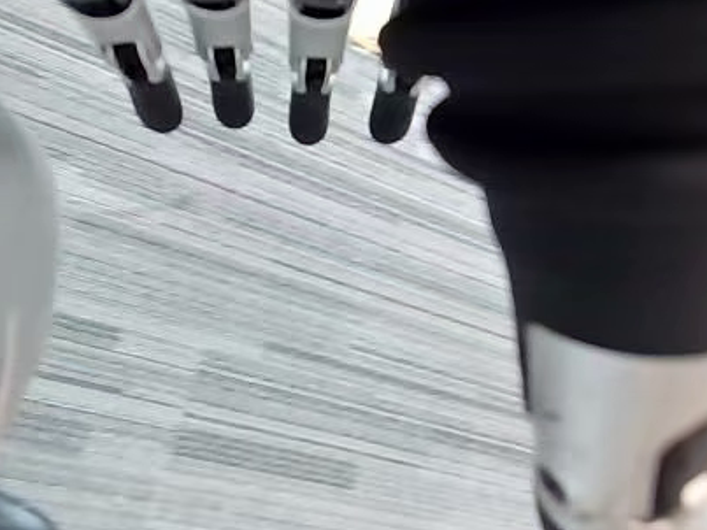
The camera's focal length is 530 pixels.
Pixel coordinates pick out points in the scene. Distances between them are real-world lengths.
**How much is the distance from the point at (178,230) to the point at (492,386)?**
42.7 cm

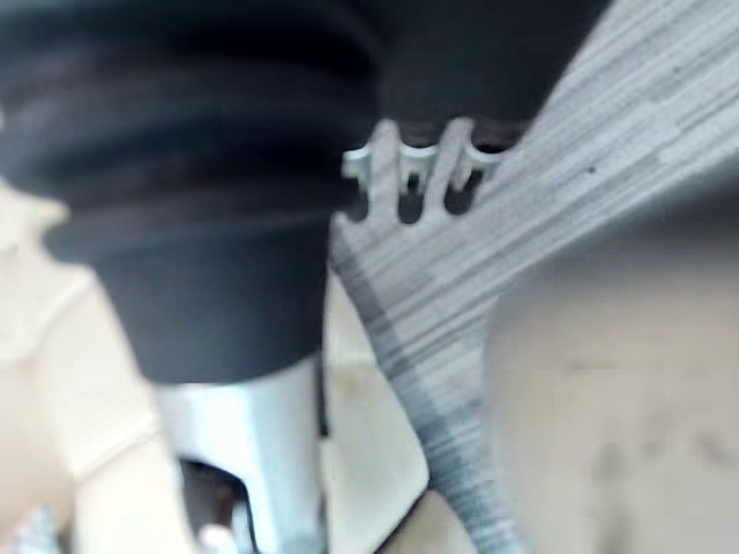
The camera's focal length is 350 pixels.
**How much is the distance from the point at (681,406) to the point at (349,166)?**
10.3 cm

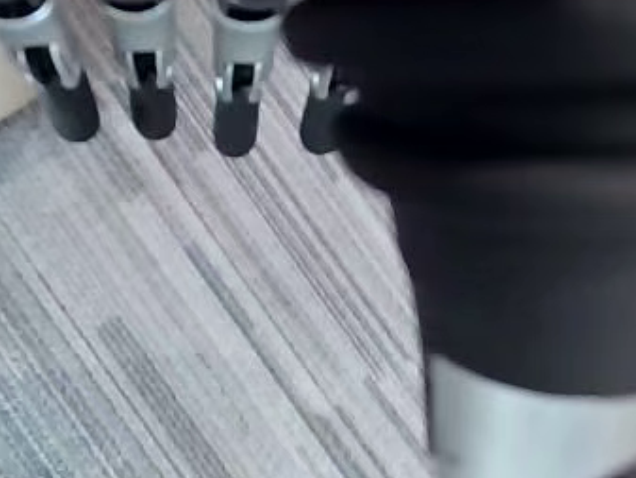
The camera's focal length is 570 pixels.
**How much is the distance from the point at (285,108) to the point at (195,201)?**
18.2 cm

